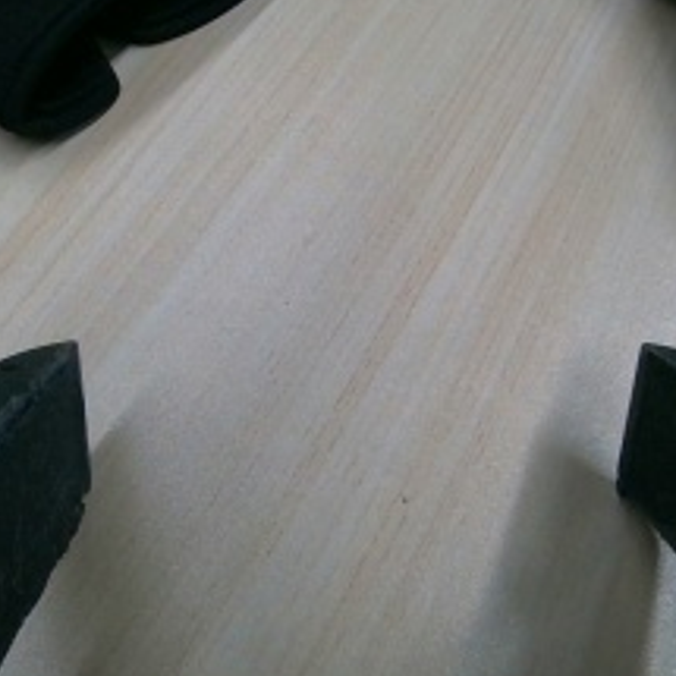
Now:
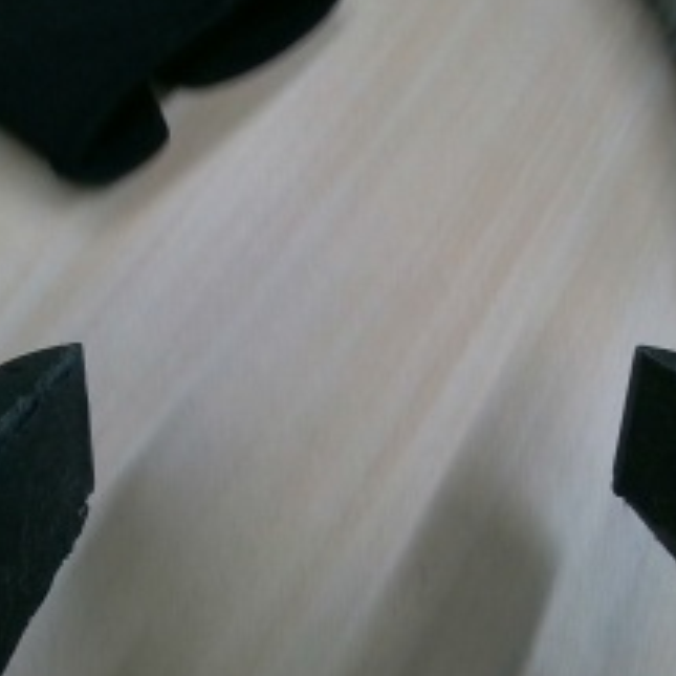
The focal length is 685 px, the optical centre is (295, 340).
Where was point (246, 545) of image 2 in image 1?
[212, 481]
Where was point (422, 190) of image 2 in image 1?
[384, 118]
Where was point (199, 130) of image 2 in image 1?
[151, 81]
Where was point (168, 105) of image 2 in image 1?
[118, 61]
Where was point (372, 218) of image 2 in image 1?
[332, 149]
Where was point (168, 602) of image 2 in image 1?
[130, 544]
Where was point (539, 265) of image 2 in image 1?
[511, 181]
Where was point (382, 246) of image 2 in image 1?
[343, 175]
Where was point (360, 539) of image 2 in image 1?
[334, 466]
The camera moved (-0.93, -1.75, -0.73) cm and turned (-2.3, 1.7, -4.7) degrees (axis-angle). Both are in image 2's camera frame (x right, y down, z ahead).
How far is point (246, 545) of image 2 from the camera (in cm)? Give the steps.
Match in image 1: (212, 481)
Lens distortion: small
With the camera's turn undone = (212, 481) rotated by (2.3, -1.7, 4.7) degrees = (182, 445)
Parallax in y = 445 - 545 = -100 px
Pixels from centre = 445 - 340 = 105 px
Depth = (focal length * move down - pixels from centre * move ahead) / parallax = (685 * (-1.75) - 105 * (-0.73)) / (-100) = (-1198.75 - (-76.65)) / (-100) = -1122.1 / (-100) = 11.2 cm
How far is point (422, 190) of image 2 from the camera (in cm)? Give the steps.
Match in image 1: (384, 118)
Lens distortion: small
With the camera's turn undone = (384, 118) rotated by (2.3, -1.7, 4.7) degrees = (384, 95)
Parallax in y = 95 - 190 = -95 px
Pixels from centre = 95 - 340 = -245 px
Depth = (focal length * move down - pixels from centre * move ahead) / parallax = (685 * (-1.75) - (-245) * (-0.73)) / (-95) = (-1198.75 - 178.85) / (-95) = -1377.6 / (-95) = 14.5 cm
